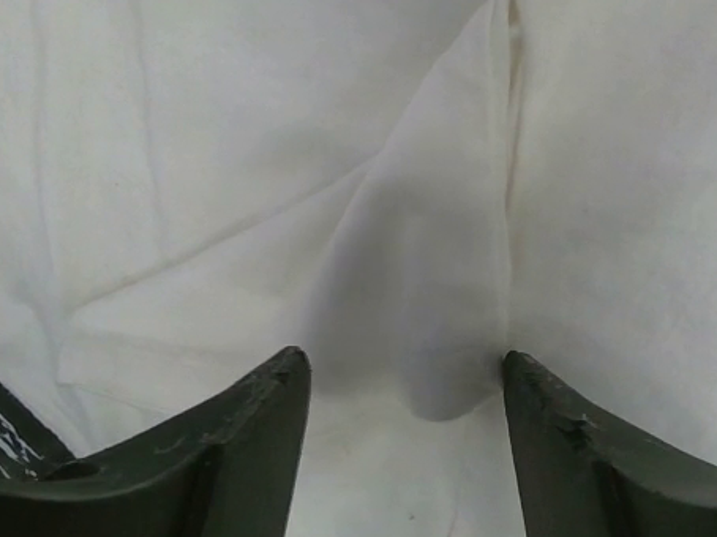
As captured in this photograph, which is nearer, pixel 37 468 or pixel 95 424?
pixel 95 424

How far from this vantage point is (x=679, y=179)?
123mm

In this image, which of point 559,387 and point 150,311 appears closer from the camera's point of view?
point 559,387

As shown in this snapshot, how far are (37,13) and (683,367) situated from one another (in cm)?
21.4

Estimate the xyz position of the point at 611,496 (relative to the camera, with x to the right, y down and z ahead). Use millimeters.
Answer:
(32, 28, 73)

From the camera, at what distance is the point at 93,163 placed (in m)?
0.216

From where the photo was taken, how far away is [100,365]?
0.840 feet

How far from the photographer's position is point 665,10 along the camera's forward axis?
114mm

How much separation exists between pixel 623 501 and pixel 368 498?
14.7cm

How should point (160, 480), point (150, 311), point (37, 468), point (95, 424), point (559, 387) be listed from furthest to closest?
point (37, 468), point (95, 424), point (150, 311), point (559, 387), point (160, 480)

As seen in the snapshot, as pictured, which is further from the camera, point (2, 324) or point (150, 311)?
point (2, 324)

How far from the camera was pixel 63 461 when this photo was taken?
31.4cm

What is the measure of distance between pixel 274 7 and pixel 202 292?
95 millimetres

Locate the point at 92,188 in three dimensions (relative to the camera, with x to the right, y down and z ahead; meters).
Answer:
(-0.091, -0.027, 0.220)

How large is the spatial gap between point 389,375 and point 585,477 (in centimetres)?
9.3

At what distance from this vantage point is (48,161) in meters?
0.226

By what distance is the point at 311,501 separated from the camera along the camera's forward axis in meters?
0.221

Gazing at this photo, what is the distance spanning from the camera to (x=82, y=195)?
22.4 cm

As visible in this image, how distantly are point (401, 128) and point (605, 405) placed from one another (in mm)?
85

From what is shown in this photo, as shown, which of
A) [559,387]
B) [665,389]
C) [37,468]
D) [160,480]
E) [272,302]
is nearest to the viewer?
[160,480]

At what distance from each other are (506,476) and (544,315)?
5.3 cm

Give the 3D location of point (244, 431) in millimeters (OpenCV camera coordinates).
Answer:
(-17, 25, 95)

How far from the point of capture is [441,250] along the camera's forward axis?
0.495 ft
